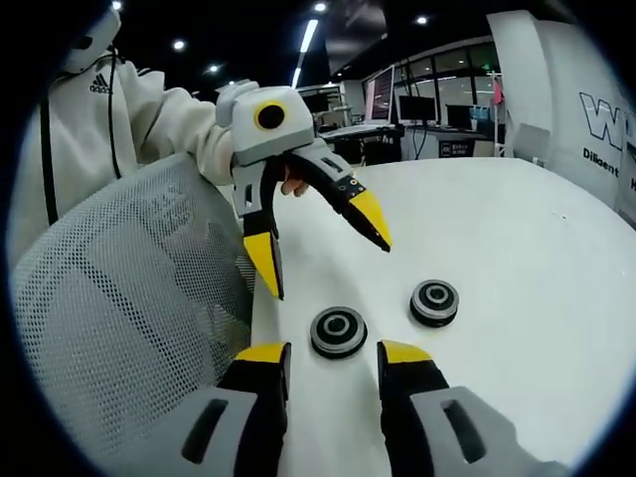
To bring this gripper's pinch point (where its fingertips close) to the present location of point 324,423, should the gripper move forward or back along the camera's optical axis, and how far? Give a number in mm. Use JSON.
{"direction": "back", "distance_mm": 25}

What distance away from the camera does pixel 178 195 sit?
7.92 inches

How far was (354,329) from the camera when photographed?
14.5 cm

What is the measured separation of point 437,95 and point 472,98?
2.824 feet

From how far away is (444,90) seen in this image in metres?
2.663

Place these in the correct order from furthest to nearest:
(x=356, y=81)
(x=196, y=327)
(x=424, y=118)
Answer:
(x=356, y=81)
(x=424, y=118)
(x=196, y=327)

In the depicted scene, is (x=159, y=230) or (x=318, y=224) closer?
(x=159, y=230)

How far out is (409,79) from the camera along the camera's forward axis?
10.529 ft

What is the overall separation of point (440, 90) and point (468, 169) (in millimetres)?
3877

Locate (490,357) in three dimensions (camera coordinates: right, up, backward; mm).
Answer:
(127, -88, -109)

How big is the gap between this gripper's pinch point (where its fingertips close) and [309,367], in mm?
40

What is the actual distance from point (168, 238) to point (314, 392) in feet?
0.620

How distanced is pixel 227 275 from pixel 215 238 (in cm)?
4.9

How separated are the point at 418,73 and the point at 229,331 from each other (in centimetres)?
495.1

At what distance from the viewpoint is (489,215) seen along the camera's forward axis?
27.7cm

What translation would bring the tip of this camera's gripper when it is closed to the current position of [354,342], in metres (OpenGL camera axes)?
(0.015, -0.008, -0.012)

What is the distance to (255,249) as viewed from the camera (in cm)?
14.0

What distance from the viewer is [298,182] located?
21.8 centimetres

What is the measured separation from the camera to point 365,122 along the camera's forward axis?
85.3 cm

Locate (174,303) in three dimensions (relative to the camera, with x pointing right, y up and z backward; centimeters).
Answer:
(-13.4, -5.2, -14.4)

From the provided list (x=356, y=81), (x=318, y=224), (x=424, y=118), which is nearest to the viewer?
(x=318, y=224)

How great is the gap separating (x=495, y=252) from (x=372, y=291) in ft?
0.561

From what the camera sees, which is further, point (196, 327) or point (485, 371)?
point (196, 327)

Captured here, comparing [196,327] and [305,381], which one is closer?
[305,381]

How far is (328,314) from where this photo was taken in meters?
0.161

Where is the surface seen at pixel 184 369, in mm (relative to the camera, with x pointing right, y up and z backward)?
(-112, -98, -115)

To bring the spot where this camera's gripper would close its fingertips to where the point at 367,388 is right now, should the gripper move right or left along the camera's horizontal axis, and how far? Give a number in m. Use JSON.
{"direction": "right", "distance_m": 0.024}
